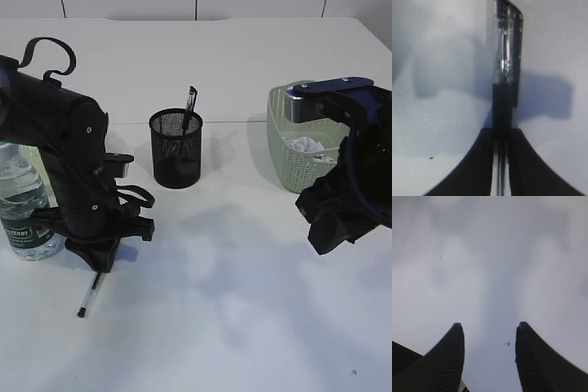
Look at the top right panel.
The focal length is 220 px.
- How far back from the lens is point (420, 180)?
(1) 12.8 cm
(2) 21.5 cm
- 1
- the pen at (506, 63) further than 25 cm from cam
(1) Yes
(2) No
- 2
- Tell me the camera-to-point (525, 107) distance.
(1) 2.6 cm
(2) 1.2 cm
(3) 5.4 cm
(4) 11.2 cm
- 4
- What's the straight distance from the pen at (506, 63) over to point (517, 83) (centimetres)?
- 1.1 cm.
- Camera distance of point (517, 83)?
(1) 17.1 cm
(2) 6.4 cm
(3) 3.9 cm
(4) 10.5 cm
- 4
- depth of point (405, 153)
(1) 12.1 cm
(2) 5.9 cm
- 1
